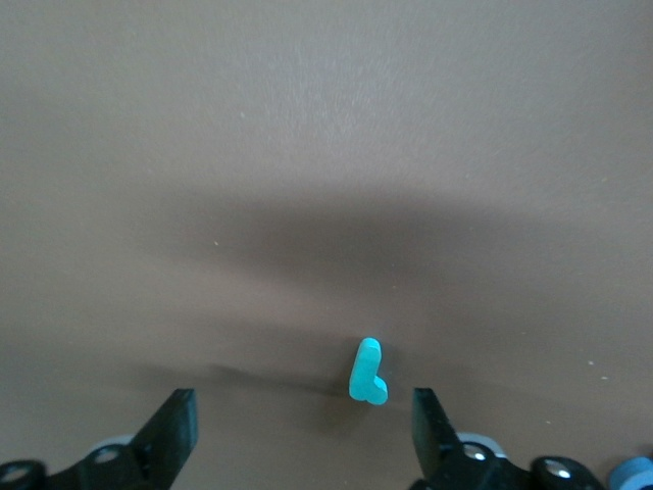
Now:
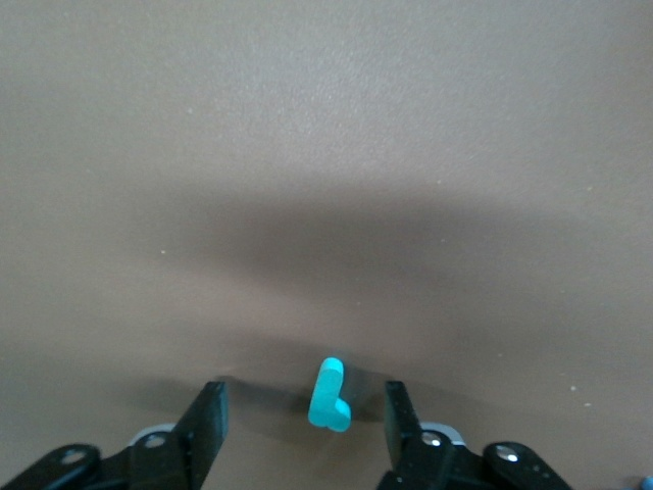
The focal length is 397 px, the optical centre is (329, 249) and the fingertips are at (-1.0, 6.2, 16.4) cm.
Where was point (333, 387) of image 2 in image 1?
[371, 365]
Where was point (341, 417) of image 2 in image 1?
[379, 391]
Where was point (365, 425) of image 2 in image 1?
[401, 400]
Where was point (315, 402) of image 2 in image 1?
[355, 378]
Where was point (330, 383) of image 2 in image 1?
[368, 361]
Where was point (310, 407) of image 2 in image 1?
[350, 382]
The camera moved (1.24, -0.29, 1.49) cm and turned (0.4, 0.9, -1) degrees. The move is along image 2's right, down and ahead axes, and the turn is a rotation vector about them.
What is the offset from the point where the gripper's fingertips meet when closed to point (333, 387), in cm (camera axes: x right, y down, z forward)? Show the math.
Same point in image 1: (371, 365)
Lens distortion: small
With the camera's turn undone = (371, 365) rotated by (-0.4, -0.9, 1) degrees = (363, 369)
Parallax in x = 363 − 333 = 30 px
Pixels from centre = 363 − 329 = 34 px
Depth = (focal length × move right − pixels from centre × move ahead) / parallax = (397 × 1.24 − 34 × 1.49) / 30 = (492.28 − 50.66) / 30 = 441.62 / 30 = 14.7 cm
Right of the camera = (x − centre x) × depth / focal length = (333 − 329) × 14.7 / 397 = 0.1 cm
Down from the camera = (y − centre y) × depth / focal length = (387 − 249) × 14.7 / 397 = 5.1 cm
Offset = (right, down, depth) − fingertips = (0.1, 5.1, 14.7) − (-1.0, 6.2, 16.4) = (1.1, -1.1, -1.7) cm
Between the fingers? maybe
